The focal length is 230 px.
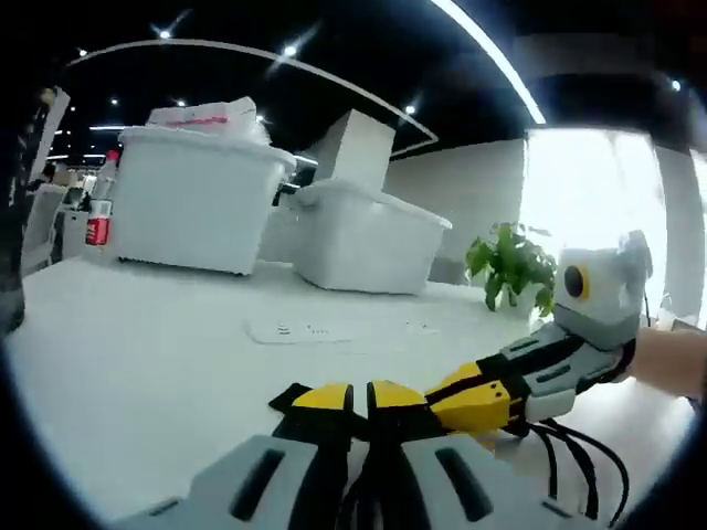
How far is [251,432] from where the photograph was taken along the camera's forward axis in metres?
0.095

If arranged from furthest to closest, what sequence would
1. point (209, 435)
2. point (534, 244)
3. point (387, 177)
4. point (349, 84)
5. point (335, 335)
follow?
point (387, 177) > point (349, 84) > point (534, 244) > point (335, 335) > point (209, 435)

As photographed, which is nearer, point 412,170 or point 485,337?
point 485,337

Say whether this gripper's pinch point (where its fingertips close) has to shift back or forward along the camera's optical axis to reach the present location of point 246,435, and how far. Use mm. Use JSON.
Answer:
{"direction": "back", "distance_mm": 32}

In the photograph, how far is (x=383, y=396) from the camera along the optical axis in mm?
85

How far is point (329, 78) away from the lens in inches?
75.58

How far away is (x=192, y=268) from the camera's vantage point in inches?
15.47

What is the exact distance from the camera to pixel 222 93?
7.274 ft

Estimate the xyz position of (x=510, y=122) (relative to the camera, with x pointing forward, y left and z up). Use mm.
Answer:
(1953, -1802, 1778)

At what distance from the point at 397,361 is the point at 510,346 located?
119 millimetres

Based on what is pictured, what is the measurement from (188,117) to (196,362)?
48.7cm

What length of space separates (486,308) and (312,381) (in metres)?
0.649

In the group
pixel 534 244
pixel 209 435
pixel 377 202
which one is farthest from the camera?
pixel 534 244

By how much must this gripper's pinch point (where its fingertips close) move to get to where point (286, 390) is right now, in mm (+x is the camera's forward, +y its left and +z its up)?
(18, 50, -34)

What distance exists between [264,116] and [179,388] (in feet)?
13.542

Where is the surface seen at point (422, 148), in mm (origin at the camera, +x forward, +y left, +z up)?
(3310, -986, 1949)

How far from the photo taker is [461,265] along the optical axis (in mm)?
2545

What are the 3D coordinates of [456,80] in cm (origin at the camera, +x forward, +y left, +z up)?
(167.6, -99.7, 197.9)

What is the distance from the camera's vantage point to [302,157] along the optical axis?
4.298m

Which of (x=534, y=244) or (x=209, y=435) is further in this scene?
(x=534, y=244)

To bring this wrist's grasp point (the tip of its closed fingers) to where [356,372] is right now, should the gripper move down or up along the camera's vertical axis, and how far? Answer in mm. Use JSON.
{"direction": "down", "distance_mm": 40}

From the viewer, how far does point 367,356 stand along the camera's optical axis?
0.750 ft

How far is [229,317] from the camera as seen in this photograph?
23.9 cm

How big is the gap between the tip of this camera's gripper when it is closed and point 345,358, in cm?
9.8

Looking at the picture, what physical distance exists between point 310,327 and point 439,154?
137.90 inches

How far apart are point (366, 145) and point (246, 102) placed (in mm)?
2629
